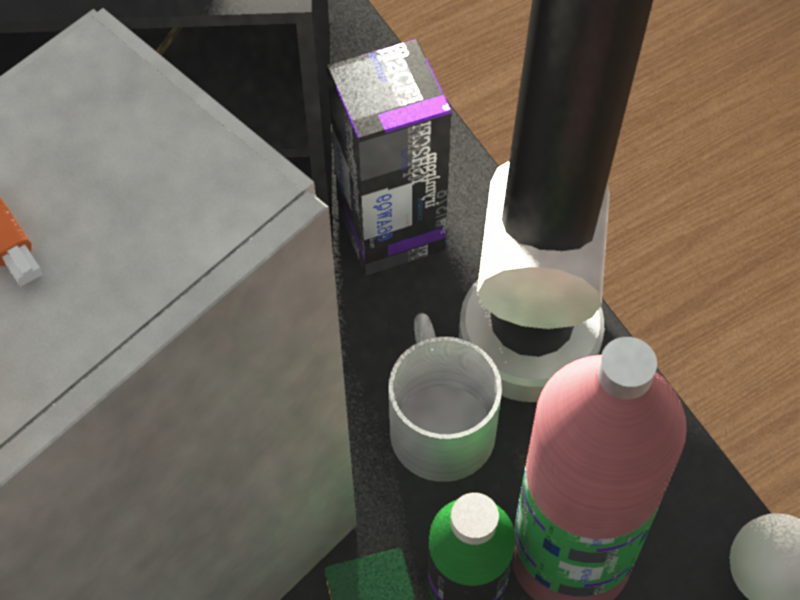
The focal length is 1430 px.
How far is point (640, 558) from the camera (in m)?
1.037
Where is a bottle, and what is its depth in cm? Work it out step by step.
Location: (595, 473)
Opposite edges: (527, 457), (667, 484)
Size in pixels = sqrt((667 - 527)**2 + (484 - 457)**2) = 143 px
Real size ~ 8.6 cm
Depth = focal length * real size / size in pixels = 1430 * 8.6 / 143 = 86.0 cm
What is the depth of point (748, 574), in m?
0.981
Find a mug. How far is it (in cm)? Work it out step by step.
Location: (443, 404)
Opposite edges: (432, 480), (451, 337)
Size in pixels = sqrt((451 - 432)**2 + (480 - 337)**2) = 144 px
Real size ~ 10.9 cm
Depth = focal length * real size / size in pixels = 1430 * 10.9 / 144 = 108.2 cm
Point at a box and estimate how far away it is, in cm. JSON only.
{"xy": [390, 154], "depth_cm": 101.9}
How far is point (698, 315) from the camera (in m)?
1.890
